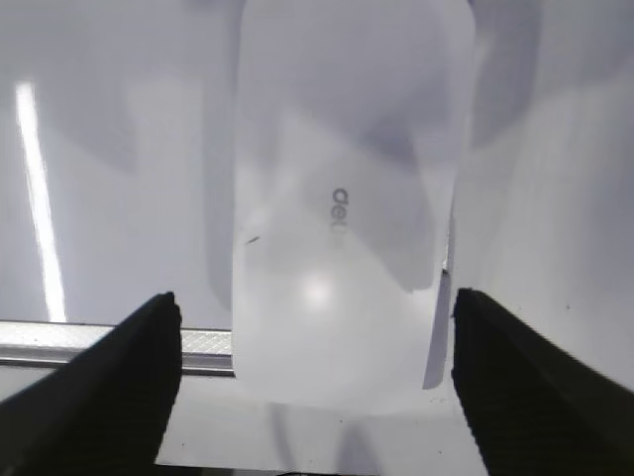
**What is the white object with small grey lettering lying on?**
A pale, shiny surface

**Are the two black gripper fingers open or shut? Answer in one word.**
Open

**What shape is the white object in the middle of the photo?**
It is a long rectangle with rounded corners.

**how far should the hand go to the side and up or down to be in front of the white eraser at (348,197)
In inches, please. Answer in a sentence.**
The sideways and vertical offset from the gripper's axis to the white eraser at (348,197) is 0.4 inches to the right and 0.9 inches up.

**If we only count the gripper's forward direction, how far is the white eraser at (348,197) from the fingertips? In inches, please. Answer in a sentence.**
Along the tool axis, the white eraser at (348,197) sits beyond the tool tip by 1.0 inches.

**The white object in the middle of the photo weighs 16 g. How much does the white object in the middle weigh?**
The white object in the middle weighs 16 g.

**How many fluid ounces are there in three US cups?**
There are 24 US fluid ounces in three US cups.

